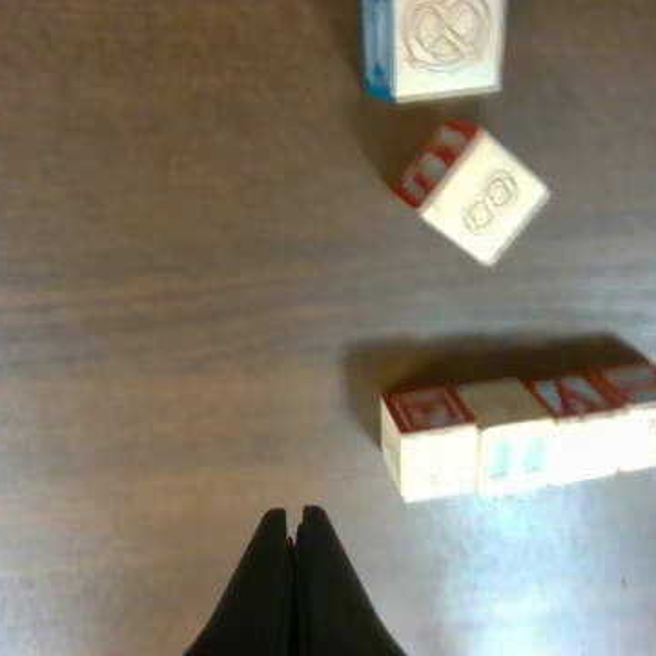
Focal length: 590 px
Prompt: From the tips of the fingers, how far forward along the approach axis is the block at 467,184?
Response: 105 mm.

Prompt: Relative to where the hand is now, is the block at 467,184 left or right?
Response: Right.

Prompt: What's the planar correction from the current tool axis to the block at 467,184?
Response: 50 mm to the right and 34 mm up.

